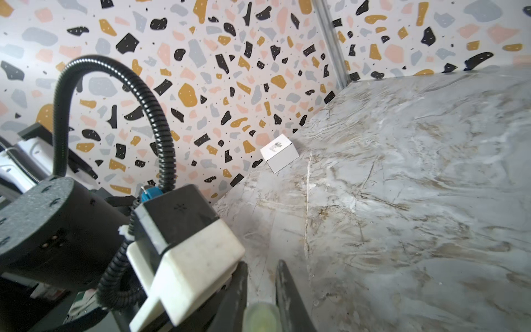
Please find the distance between the pale yellowish pen cap at pixel (260, 316) and the gripper's fingertips. Report lengths in millimetres. Just the number. 32
